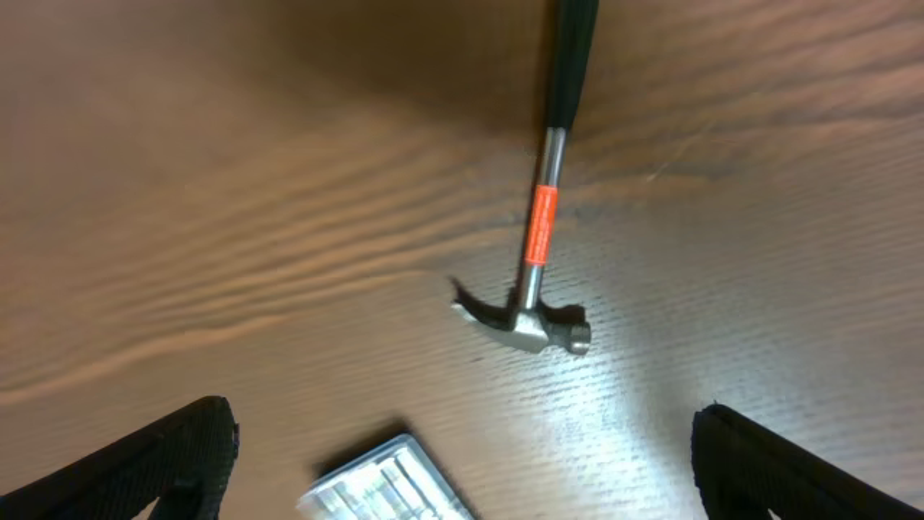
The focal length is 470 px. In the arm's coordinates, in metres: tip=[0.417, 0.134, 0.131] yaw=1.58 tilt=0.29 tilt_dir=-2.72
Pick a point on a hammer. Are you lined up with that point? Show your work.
Hammer: pixel (527, 325)
Where the gripper would land: (497, 276)
Error right in the picture ≈ 0.015 m
Error up in the picture ≈ -0.022 m
Picture right, in the arm's axes = (cos(yaw), sin(yaw)) = (cos(1.58), sin(1.58)) = (-0.009, 1.000)
Picture up, in the arm's axes = (-sin(yaw), cos(yaw)) = (-1.000, -0.009)
Move = error right × picture right + error up × picture up = 0.015 × (-0.009, 1.000) + (-0.022) × (-1.000, -0.009) = (0.022, 0.015) m
Target = tip + move = (0.417, 0.134) + (0.022, 0.015) = (0.439, 0.149) m
Length of the move = √(0.022² + 0.015²) = 0.027 m
Lined up (within 0.02 m)? 0.027 ≥ 0.02, so no
